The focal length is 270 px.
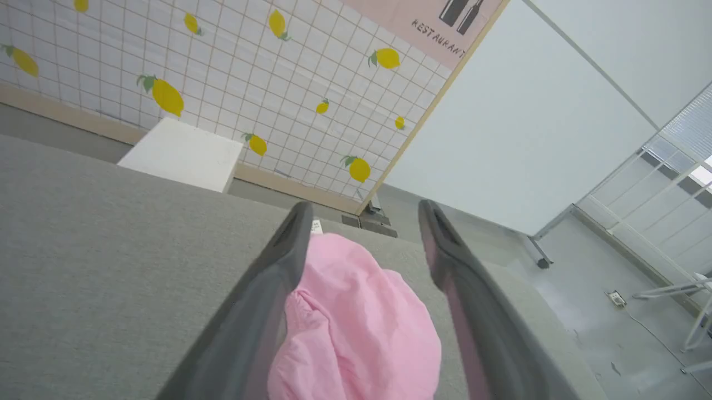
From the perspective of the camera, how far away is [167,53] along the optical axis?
0.614 meters

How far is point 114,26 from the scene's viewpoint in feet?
1.866

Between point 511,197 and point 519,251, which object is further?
point 519,251

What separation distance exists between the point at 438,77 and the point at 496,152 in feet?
1.759

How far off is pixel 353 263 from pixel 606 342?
5.119 feet

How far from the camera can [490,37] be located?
0.817 m

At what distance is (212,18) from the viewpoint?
0.582 metres

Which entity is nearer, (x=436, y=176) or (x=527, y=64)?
(x=527, y=64)

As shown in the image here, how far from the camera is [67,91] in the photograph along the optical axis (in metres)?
0.639

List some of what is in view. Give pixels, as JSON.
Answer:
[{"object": "garment", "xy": [356, 327]}]

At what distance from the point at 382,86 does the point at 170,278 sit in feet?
2.068

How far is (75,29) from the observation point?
561mm

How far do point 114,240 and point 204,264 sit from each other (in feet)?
0.269

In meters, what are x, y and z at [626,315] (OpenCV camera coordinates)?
(1.571, 0.727, 1.504)

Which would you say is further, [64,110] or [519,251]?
[519,251]

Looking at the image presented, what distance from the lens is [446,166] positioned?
1.111 m

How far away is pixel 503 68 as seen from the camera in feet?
2.889

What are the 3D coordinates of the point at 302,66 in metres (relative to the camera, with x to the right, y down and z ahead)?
(-0.124, -0.301, 0.664)
